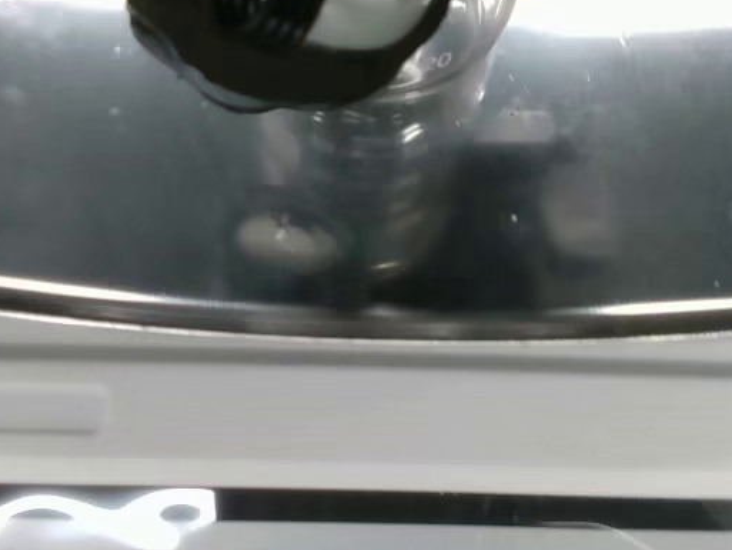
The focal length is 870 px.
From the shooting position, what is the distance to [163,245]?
0.499ft

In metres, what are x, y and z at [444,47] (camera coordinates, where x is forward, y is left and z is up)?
(0.170, -0.015, 0.044)

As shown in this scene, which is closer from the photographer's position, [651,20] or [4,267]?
[4,267]

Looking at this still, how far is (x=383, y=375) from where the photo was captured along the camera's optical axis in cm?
16.0

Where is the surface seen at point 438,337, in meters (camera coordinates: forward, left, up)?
(0.149, -0.012, -0.011)

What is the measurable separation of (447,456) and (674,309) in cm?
4.7

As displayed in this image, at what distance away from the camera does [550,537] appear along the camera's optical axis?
6.22 inches

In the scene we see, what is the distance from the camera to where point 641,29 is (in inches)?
6.87

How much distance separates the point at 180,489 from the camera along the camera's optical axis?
0.501ft

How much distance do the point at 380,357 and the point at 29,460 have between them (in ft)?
0.209

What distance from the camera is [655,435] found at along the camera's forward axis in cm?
16.1

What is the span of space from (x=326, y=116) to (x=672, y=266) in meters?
0.068

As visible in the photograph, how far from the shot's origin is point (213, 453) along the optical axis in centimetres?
15.4

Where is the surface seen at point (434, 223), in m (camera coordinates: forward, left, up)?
(0.158, -0.012, 0.009)

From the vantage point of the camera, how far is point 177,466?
0.503 ft

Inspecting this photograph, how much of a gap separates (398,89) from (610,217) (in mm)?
46

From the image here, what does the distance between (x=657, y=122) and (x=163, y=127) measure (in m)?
0.093

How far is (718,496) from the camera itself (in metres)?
0.160

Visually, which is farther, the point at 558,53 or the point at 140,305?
the point at 558,53

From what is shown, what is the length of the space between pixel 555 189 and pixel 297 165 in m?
0.048
